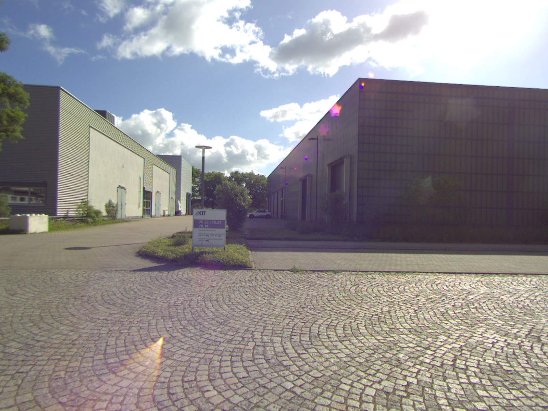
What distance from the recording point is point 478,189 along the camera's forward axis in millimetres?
24824

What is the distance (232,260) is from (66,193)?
65.2 feet

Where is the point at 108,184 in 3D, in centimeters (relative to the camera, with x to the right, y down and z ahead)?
(-1536, -187, 3088)

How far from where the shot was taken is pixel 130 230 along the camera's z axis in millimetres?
16695

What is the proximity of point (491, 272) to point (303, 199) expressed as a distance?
1373 inches

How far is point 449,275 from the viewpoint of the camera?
7.83 m

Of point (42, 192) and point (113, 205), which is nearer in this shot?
point (42, 192)

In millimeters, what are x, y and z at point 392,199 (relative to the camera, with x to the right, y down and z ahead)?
(8337, -407, 23977)

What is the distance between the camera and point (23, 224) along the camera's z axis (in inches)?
577

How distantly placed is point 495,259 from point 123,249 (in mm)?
11349

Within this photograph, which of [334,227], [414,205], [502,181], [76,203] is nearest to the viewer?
[334,227]

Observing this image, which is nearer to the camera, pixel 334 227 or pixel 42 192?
pixel 334 227

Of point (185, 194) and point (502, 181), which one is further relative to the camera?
point (185, 194)

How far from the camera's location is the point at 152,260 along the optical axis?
8.17 meters

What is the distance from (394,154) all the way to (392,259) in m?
16.1

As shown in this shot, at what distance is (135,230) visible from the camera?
55.3 feet

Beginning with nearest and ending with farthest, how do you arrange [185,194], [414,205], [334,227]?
[334,227]
[414,205]
[185,194]

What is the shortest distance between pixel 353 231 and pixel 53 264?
12.7 metres

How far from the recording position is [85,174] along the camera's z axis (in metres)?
25.9

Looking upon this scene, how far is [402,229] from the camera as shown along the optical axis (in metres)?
17.0

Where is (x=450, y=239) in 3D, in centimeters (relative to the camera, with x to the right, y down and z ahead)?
(848, 157, 1644)

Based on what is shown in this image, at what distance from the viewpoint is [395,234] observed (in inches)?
655

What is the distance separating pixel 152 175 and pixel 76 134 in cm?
2359
